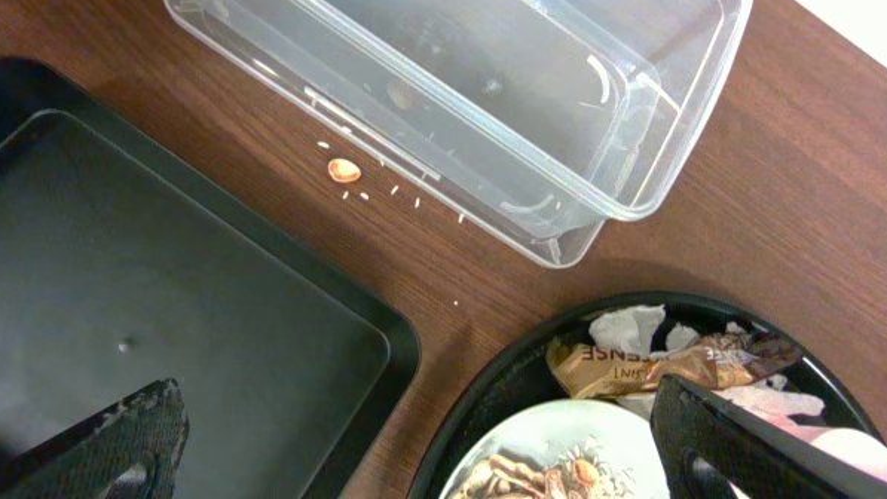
- left or right to line up w/ the shallow black tray at (516, 385)?
= right
- Looking down the gripper's axis, how far ahead of the tips is the shallow black tray at (516, 385)? Use millimeters. A rough figure will do. Leave out the unit.
= 157
